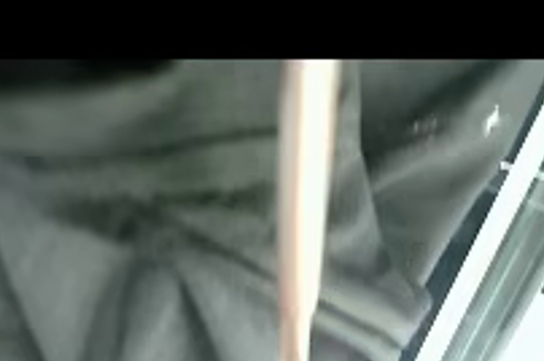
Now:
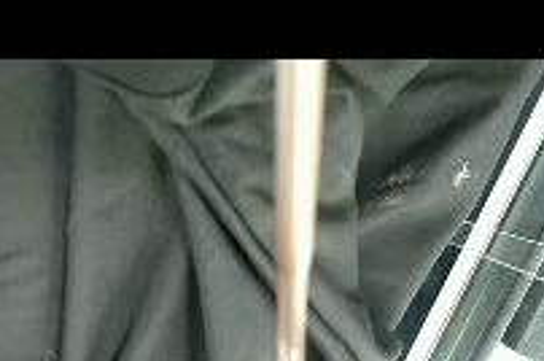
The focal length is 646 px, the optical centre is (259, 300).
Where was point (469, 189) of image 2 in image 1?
[501, 135]
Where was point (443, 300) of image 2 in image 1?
[478, 249]
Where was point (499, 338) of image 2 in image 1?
[539, 289]
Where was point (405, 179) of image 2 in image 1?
[430, 127]
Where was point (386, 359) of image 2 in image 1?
[411, 324]
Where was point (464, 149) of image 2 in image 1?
[494, 91]
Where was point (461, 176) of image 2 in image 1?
[492, 121]
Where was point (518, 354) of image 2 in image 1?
out of view
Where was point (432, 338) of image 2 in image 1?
[468, 288]
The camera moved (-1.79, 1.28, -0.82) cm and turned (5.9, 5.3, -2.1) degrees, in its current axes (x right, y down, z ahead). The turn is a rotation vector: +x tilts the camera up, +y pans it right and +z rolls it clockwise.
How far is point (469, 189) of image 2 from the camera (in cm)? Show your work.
Match in image 1: (501, 135)
Lens distortion: small
With the camera's turn undone = (501, 135) rotated by (-5.9, -5.3, 2.1) degrees = (435, 215)
Disparity in x = 435 - 469 = -34 px
Pixels from centre = 435 - 259 = 176 px
Depth = (focal length · move right - pixels from centre · move ahead) / disparity = (646 · (-1.79) - 176 · (-0.82)) / (-34) = (-1156.34 - (-144.32)) / (-34) = -1012.02 / (-34) = 29.8 cm
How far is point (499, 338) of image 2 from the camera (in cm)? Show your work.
Match in image 1: (539, 289)
Lens distortion: small
With the camera's turn undone = (539, 289) rotated by (-5.9, -5.3, 2.1) degrees = (471, 364)
Disparity in x = 471 - 499 = -28 px
Pixels from centre = 471 - 259 = 212 px
Depth = (focal length · move right - pixels from centre · move ahead) / disparity = (646 · (-1.79) - 212 · (-0.82)) / (-28) = (-1156.34 - (-173.84)) / (-28) = -982.5 / (-28) = 35.1 cm
